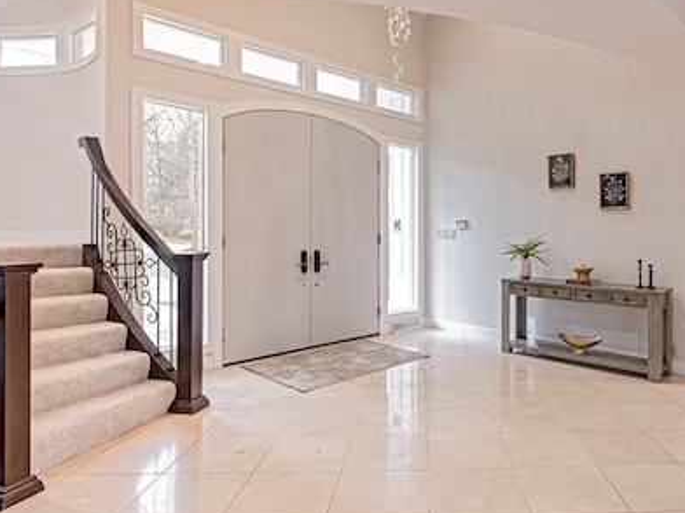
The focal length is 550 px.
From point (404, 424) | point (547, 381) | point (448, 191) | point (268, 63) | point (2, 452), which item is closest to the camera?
point (2, 452)

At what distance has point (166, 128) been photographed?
4.81 metres

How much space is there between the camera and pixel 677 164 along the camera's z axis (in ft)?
15.0

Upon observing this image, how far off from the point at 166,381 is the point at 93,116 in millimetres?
2265

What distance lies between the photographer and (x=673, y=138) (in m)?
4.58

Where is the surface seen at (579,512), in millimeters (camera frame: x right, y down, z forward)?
(1040, 1123, 2298)

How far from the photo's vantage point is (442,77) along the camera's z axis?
22.0 ft

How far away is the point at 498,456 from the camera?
293 cm

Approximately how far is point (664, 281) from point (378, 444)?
3.15 m

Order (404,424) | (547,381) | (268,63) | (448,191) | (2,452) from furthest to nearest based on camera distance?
1. (448,191)
2. (268,63)
3. (547,381)
4. (404,424)
5. (2,452)

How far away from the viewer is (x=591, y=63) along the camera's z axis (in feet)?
17.0

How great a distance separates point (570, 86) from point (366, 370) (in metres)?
3.46

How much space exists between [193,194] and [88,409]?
7.10 ft

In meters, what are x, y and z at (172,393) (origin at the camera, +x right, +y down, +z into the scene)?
(-1.14, 0.93, 3.85)

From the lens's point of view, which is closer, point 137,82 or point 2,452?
point 2,452

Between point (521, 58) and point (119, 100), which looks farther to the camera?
point (521, 58)

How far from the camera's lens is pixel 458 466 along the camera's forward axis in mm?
2830

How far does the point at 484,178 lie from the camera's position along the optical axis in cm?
619

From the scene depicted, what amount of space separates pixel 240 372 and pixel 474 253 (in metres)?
3.02

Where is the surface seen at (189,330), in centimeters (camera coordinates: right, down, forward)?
(-102, 51, 387)

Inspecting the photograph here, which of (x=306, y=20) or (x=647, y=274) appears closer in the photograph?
(x=647, y=274)

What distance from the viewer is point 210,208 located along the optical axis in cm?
496

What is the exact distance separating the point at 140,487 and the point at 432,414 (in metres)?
1.83
